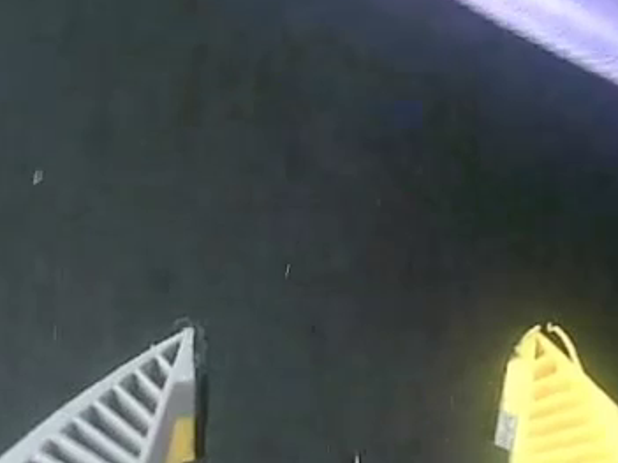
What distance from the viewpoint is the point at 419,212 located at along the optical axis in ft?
0.77

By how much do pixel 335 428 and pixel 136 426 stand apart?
0.411ft

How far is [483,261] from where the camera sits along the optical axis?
224mm

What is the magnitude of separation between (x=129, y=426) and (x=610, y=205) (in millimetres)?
157

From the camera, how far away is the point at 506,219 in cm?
22.5

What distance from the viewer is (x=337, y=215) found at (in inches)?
9.48

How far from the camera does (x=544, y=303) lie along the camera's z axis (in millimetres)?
216

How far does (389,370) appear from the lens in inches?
8.83

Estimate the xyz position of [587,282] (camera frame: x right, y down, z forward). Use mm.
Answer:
(74, 14, 215)

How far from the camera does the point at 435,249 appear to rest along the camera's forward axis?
9.02 inches

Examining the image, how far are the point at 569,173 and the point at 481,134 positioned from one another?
0.089 feet

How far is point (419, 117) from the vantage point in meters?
0.24

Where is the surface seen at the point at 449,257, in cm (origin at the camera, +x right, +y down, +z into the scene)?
(4.0, 0.7, 22.7)

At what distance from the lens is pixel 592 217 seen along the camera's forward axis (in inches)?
8.60

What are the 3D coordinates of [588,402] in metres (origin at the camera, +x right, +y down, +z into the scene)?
(0.039, 0.024, 0.112)

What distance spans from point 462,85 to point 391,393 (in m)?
0.09
